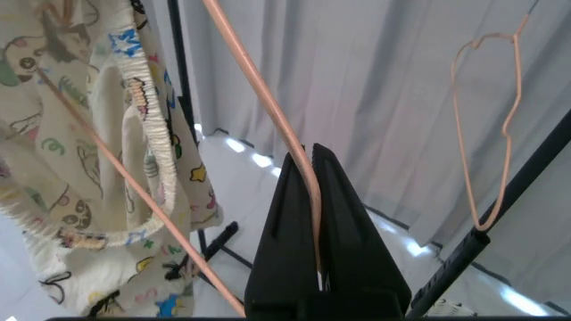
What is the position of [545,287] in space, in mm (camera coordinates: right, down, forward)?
(983, 473, 1067)

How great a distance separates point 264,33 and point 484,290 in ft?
4.66

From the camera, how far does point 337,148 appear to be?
1347mm

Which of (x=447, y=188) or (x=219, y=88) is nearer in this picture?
(x=447, y=188)

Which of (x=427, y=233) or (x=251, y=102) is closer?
(x=427, y=233)

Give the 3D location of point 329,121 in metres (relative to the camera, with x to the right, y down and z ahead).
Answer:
(0.214, -0.182, 1.331)

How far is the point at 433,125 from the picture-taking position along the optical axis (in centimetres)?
102.0

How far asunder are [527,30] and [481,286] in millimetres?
1010

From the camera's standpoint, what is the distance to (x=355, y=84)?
1.11m

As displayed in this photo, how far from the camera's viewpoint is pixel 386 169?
1.28 meters

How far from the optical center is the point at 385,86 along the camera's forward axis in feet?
3.43

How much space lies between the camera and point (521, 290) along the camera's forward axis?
1131mm

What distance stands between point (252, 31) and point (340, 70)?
0.43 m

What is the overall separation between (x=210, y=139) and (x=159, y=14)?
28.55 inches

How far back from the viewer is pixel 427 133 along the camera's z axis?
1054 mm

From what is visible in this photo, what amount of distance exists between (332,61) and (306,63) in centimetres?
13.0

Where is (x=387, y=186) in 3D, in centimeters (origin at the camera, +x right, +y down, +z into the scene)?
(48.1, 11.8, 132.6)

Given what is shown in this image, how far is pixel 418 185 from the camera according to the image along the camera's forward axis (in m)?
1.21

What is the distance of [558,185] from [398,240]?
2.084 feet

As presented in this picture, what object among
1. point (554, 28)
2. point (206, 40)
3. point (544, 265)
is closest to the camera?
point (554, 28)

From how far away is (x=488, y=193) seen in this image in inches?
39.50

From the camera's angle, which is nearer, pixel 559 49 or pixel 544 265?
pixel 559 49

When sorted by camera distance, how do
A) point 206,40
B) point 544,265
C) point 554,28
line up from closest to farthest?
point 554,28 → point 544,265 → point 206,40
